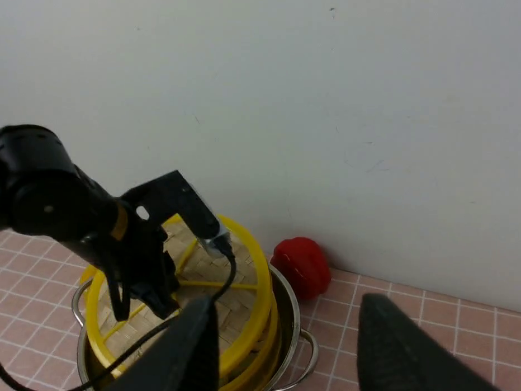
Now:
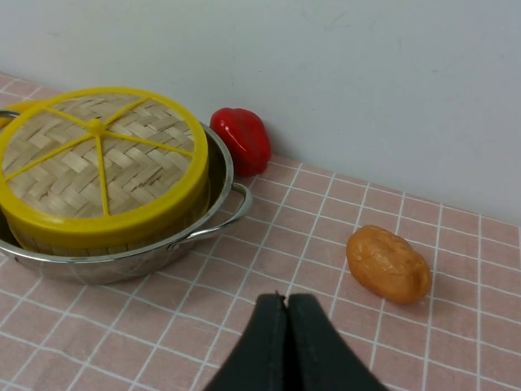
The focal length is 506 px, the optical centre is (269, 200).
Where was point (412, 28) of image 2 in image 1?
[444, 172]
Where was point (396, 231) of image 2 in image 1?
[454, 346]
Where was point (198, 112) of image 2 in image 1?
[257, 235]
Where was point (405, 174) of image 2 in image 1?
[456, 282]
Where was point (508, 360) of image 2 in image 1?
out of view
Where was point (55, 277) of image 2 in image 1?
out of view
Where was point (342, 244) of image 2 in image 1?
hidden
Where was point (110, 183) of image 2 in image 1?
hidden
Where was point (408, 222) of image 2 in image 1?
[465, 334]
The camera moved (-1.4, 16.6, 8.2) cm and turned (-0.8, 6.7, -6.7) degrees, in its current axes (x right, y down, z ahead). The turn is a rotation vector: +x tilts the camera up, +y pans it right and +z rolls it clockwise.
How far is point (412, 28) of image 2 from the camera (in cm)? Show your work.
Same point in image 1: (444, 172)
Lens distortion: small
Corrected for the turn = (444, 172) rotated by (0.8, -6.7, 6.7) degrees = (383, 183)
Shift in y = 183 − 28 = 155 px
Pixels from centre = 183 − 200 = -17 px
Depth = (focal length × move down − pixels from centre × move ahead) / shift = (506 × 16.6 − (-17) × 8.2) / 155 = (8399.6 − (-139.4)) / 155 = 8539 / 155 = 55.1 cm
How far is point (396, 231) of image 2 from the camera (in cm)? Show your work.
Same point in image 1: (454, 346)
Lens distortion: small
Corrected for the turn = (454, 346) rotated by (0.8, -6.7, 6.7) degrees = (372, 350)
Shift in y = 350 − 231 = 119 px
Pixels from centre = 350 − 200 = 150 px
Depth = (focal length × move down − pixels from centre × move ahead) / shift = (506 × 16.6 − 150 × 8.2) / 119 = (8399.6 − 1230) / 119 = 7169.6 / 119 = 60.2 cm
